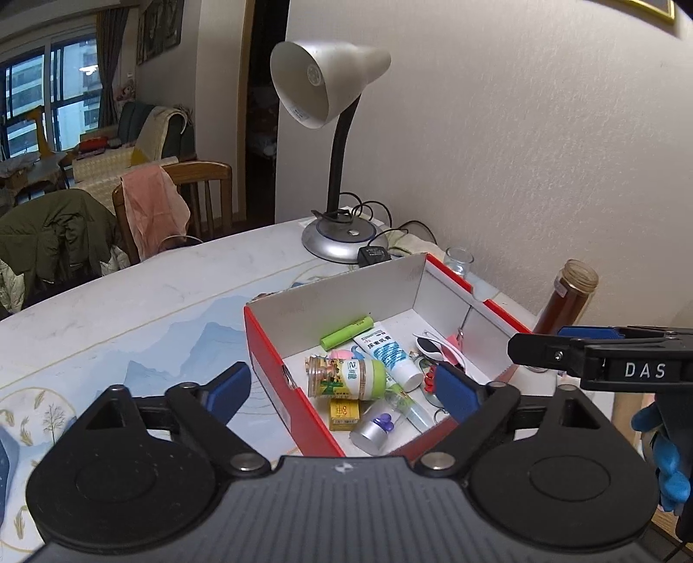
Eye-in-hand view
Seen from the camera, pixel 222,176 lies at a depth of 1.091 meters.
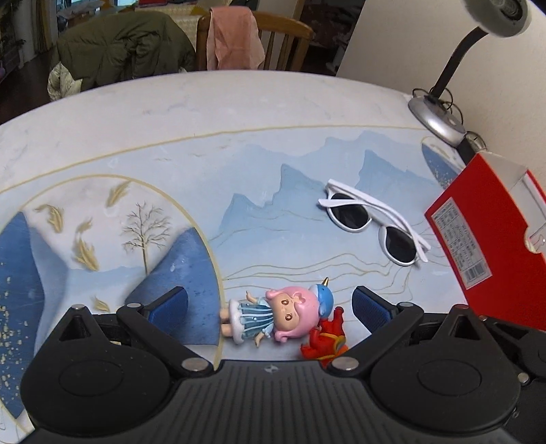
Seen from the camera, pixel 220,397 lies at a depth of 0.047 meters.
